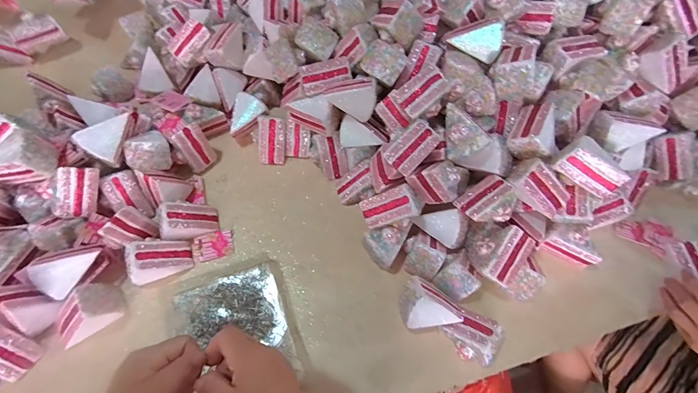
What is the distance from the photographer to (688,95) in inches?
25.04

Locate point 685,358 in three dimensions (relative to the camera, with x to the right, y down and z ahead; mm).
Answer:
(749, 360, 720)

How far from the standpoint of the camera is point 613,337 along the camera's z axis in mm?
732

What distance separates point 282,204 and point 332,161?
13.2 cm

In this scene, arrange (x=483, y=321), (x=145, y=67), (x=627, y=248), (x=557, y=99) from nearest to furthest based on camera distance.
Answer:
(x=483, y=321) → (x=557, y=99) → (x=627, y=248) → (x=145, y=67)

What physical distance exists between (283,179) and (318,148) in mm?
97

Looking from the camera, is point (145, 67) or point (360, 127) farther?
point (145, 67)

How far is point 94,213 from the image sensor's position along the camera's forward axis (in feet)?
1.82

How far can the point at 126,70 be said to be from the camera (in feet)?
2.58

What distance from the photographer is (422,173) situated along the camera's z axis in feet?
1.62

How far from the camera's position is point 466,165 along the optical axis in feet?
1.85

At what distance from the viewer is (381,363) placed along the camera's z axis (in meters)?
0.50

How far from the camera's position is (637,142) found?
57.6cm

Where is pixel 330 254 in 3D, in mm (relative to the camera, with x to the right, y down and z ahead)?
(-34, 105, 587)

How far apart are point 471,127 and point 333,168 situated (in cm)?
26.7

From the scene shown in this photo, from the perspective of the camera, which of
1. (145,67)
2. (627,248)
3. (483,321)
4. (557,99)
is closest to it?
(483,321)

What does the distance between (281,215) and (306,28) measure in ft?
1.18

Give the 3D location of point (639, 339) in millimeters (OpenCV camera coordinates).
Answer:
(650, 320, 724)

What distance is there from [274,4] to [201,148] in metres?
0.35

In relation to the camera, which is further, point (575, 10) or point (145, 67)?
point (145, 67)

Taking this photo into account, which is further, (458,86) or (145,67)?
(145,67)

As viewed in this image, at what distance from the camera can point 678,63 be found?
0.60 m

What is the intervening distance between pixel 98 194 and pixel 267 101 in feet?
1.19
